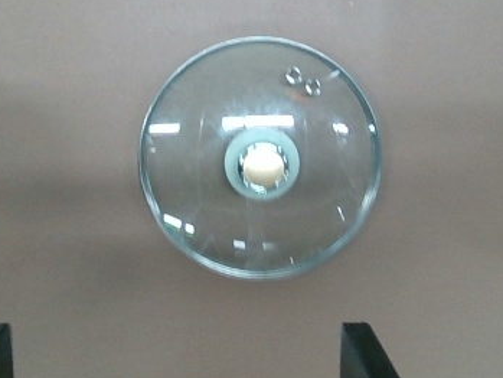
Tell the distance of the fingers tips to the lid located at (261, 153). Roughly is fine. -> Measured from the fingertips, the lid located at (261, 153) is 35 cm away.
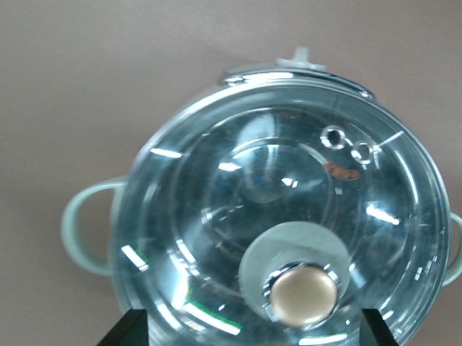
Tell the distance of the fingers tips to the tan knob. Roughly is fine. -> Measured from the fingertips, the tan knob is 4 cm away.
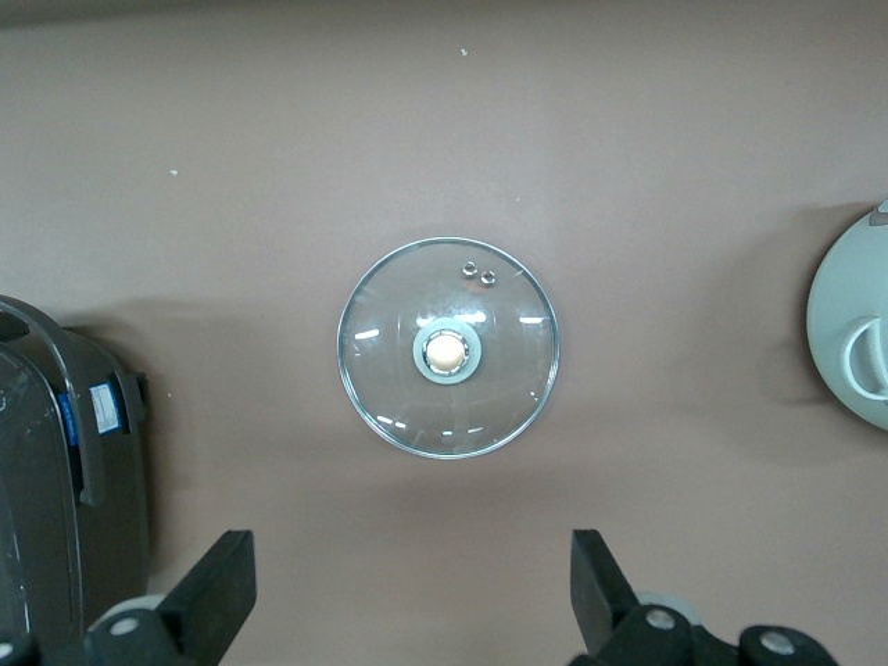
Tell the distance of the fingers tips to the lid located at (448, 326). Roughly is fine. -> Measured from the fingertips, the lid located at (448, 326) is 40 cm away.
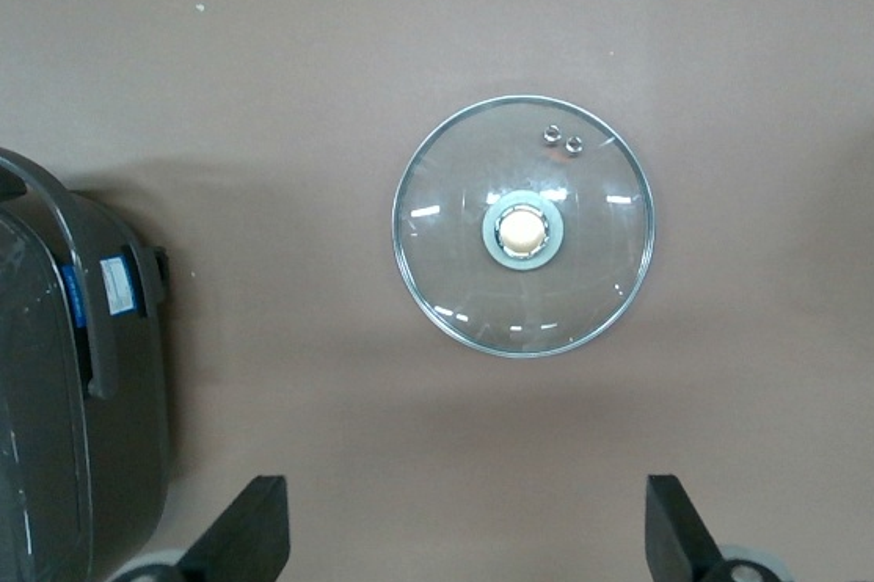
Tell the distance of the fingers tips to the lid located at (524, 220). Roughly is fine. -> Measured from the fingertips, the lid located at (524, 220) is 36 cm away.
